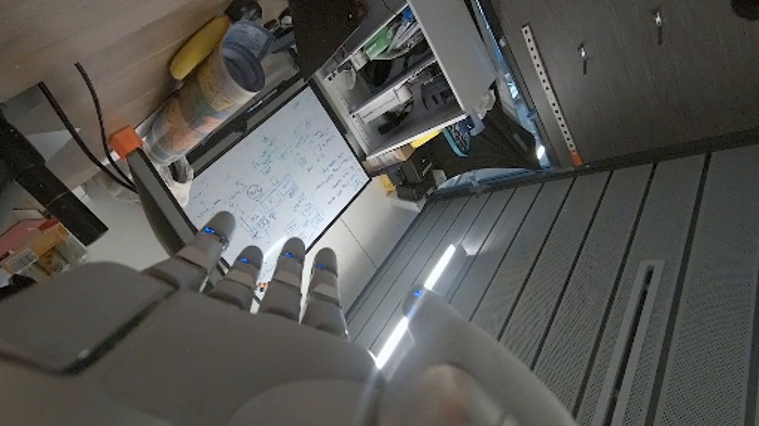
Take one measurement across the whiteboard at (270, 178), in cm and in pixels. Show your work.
Real span ≈ 72.4 cm
Opposite edges: (240, 141), (317, 236)
Span in pixels = √((317 - 240)² + (236 - 141)²) = 122 px
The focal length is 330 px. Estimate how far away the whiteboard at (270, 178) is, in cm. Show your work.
Distance = focal length × real span / span in pixels = 330 × 72.4 / 122 = 195.8 cm
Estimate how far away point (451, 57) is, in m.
1.74
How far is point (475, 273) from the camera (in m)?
2.04
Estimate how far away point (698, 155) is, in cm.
172.1
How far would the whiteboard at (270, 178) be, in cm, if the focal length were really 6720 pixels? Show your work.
Distance = focal length × real span / span in pixels = 6720 × 72.4 / 122 = 3987.9 cm
